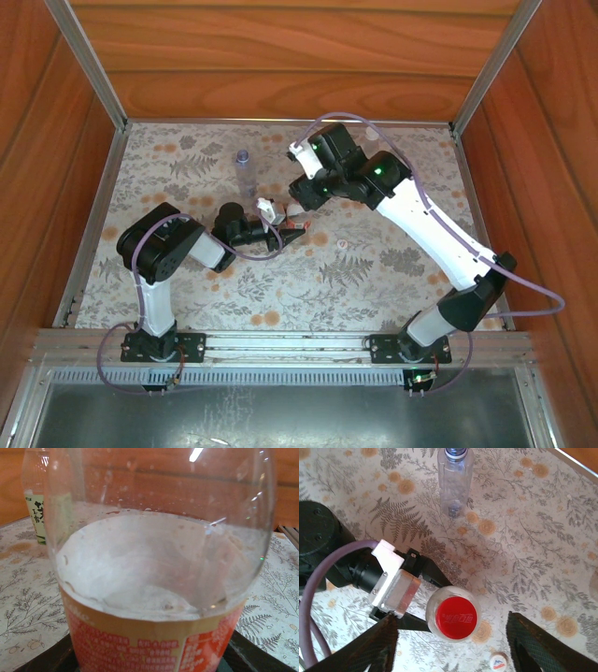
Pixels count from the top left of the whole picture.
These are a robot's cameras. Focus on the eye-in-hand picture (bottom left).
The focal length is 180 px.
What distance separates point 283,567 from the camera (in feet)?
1.197

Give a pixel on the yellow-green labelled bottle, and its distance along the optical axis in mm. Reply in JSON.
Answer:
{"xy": [35, 504], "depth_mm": 285}

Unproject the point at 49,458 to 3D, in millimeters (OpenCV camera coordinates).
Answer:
(-154, -156, 277)

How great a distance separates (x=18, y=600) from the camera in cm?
24.7

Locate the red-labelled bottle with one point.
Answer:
[153, 644]

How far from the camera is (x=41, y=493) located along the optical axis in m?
0.278

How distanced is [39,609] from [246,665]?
0.831 ft

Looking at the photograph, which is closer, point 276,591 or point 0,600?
point 0,600

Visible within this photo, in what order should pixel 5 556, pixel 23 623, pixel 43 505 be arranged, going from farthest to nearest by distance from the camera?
pixel 5 556, pixel 43 505, pixel 23 623

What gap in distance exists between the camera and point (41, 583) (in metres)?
0.281

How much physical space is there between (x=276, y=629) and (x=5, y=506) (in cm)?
66.1

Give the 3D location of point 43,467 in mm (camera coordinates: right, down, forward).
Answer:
(-160, -139, 273)

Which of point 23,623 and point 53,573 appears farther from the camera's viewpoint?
point 53,573

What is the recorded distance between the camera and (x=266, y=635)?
0.225 metres

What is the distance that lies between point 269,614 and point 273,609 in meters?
0.015

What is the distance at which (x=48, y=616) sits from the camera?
22.8 centimetres

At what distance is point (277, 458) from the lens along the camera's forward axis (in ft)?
1.623

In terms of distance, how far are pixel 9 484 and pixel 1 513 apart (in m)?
0.082

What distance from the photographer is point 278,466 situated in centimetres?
50.3
